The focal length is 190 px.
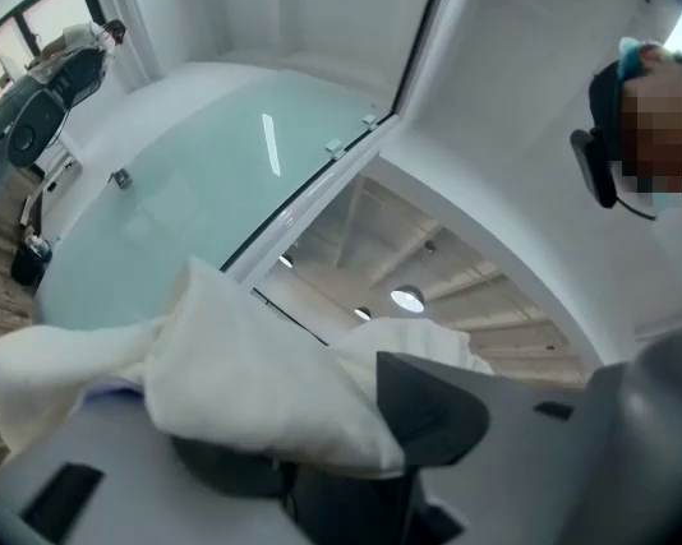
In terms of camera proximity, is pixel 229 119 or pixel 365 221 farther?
pixel 365 221

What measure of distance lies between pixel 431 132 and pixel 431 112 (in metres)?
0.362

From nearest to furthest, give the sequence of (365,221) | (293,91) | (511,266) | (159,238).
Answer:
(159,238), (293,91), (511,266), (365,221)

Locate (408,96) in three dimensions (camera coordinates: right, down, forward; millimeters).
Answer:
(384, -982, 800)

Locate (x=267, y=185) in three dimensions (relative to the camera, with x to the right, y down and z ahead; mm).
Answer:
(-273, -321, 644)

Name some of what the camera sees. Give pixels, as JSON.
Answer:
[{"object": "cream cloth", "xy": [249, 368]}]

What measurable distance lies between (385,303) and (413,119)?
5387 millimetres

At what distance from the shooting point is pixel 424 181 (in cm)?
103.9

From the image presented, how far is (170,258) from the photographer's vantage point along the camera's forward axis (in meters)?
0.514

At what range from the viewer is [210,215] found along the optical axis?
0.578 m

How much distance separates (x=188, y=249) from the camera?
534 mm

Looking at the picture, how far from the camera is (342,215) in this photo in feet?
12.906

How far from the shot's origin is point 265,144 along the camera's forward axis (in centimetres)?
69.4

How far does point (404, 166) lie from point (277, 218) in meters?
0.881

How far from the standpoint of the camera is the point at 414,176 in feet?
3.406

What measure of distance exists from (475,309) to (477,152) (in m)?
3.841

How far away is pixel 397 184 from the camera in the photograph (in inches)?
45.11

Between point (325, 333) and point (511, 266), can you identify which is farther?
point (325, 333)
